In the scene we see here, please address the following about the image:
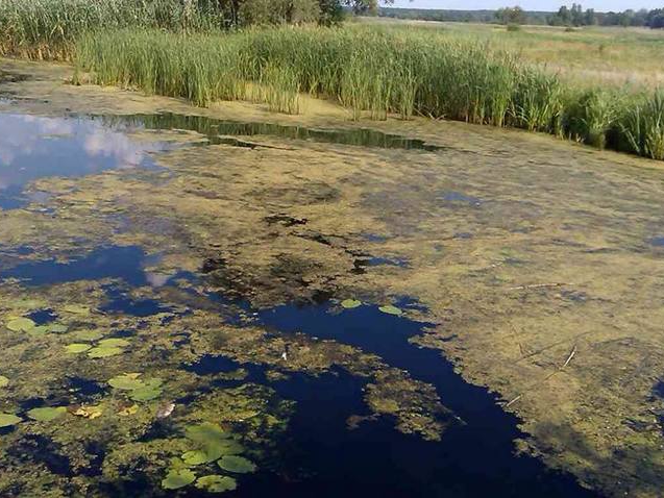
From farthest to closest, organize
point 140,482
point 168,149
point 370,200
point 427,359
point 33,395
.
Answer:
point 168,149
point 370,200
point 427,359
point 33,395
point 140,482

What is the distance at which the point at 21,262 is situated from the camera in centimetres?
335

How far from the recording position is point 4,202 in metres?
4.26

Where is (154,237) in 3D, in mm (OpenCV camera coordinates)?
(-957, -65, 3811)

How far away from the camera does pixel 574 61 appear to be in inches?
694

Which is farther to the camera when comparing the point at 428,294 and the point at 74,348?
the point at 428,294

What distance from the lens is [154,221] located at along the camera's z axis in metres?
4.06

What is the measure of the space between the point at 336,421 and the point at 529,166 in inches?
172

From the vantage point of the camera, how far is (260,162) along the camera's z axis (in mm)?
5715

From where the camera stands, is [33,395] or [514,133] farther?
[514,133]

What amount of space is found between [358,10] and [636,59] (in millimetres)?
8424

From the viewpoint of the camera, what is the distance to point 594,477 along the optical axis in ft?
6.90

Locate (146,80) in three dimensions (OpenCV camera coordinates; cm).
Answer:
(-230, -209, 876)

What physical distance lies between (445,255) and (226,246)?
1.17 m

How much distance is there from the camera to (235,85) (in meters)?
8.71

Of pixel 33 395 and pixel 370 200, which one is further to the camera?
pixel 370 200

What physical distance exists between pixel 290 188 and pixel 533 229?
1.67 meters

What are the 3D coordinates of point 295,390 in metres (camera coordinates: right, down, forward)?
(-0.12, 0.48, 2.42)

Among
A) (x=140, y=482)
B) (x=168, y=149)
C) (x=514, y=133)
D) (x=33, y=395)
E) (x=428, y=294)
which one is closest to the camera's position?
(x=140, y=482)

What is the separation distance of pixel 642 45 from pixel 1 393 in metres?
31.6

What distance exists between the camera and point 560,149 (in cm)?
699

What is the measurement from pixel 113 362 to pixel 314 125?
546 centimetres

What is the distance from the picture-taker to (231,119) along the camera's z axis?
25.2ft
